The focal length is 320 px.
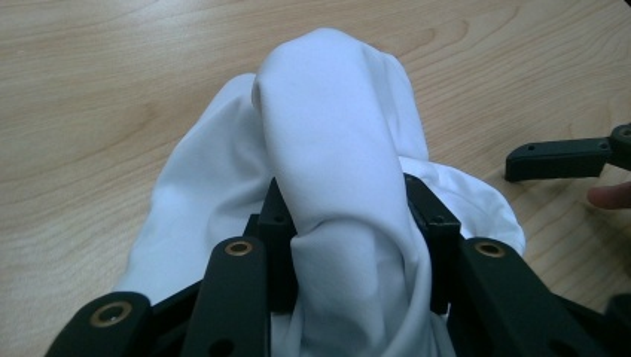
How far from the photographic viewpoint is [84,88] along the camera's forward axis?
0.433 feet

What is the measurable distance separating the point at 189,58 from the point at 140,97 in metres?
0.030

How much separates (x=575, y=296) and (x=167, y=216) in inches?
7.40

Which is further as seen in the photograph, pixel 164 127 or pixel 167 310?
pixel 164 127

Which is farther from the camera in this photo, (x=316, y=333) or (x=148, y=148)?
(x=148, y=148)

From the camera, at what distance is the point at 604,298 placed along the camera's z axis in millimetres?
161

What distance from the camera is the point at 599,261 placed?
0.170 meters

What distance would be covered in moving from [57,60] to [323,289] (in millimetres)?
145

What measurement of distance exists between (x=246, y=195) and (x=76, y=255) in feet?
0.206

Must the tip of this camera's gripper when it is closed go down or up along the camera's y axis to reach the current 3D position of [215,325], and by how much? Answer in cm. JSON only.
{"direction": "down", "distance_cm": 1.6}

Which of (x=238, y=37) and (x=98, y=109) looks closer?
(x=98, y=109)

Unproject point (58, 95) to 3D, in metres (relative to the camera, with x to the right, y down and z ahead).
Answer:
(-0.103, -0.033, 0.128)

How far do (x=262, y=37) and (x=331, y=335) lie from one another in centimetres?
14.7

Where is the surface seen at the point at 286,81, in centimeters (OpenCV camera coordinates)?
(-0.8, -2.6, 8.5)

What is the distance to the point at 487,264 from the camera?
66 millimetres

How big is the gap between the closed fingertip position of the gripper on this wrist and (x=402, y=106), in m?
0.050

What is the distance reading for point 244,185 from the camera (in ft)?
0.344

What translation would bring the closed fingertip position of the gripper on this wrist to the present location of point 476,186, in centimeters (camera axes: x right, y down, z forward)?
(4.8, -0.5, 0.1)

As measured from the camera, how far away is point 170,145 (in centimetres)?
13.2

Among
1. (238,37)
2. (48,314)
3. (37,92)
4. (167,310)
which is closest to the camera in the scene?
(167,310)

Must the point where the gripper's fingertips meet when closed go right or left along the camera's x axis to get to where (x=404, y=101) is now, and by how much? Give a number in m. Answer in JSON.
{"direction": "right", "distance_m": 0.028}

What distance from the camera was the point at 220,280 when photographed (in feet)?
0.204

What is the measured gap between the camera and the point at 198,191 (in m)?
0.106

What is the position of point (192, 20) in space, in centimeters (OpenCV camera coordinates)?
(-6.1, -7.9, 16.0)

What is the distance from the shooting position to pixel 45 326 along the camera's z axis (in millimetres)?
99

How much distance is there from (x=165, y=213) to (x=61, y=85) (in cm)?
8.1

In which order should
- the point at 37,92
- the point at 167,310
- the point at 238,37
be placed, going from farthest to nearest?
the point at 238,37
the point at 37,92
the point at 167,310
